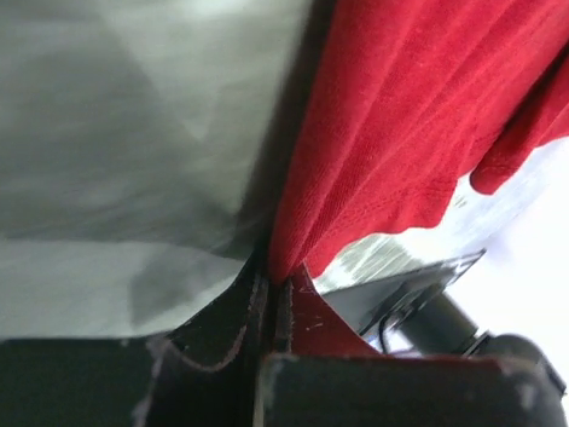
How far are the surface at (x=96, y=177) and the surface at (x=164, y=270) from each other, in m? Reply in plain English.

Between the surface at (x=96, y=177) and the surface at (x=164, y=270), the distance is 0.046 m.

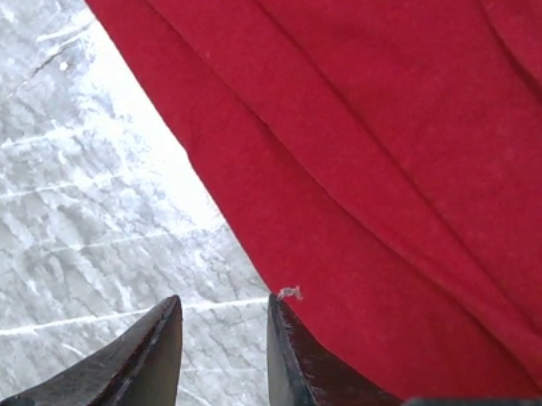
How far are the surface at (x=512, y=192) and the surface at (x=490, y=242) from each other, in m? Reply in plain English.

Between the surface at (x=512, y=192) and the surface at (x=490, y=242), the distance is 0.023 m.

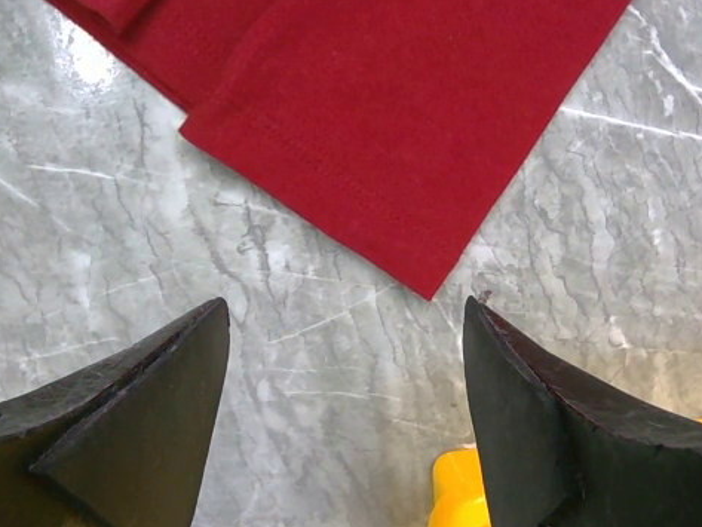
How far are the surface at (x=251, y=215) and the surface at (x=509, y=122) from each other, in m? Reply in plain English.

Between the surface at (x=251, y=215) and the surface at (x=509, y=122), the distance is 0.114 m.

